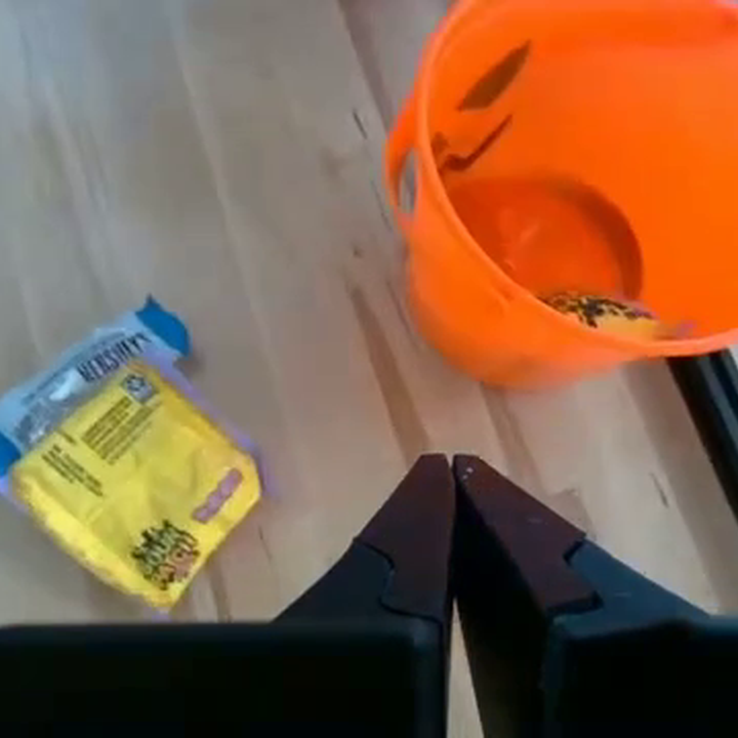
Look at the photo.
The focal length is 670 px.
**Which of the orange bucket or the yellow packet is the shorter distance from the camera?
A) the orange bucket
B) the yellow packet**
B

**Estimate the yellow packet's real width, not how big it looks in the image.
A) 18 millimeters
B) 72 millimeters
C) 36 millimeters**
B

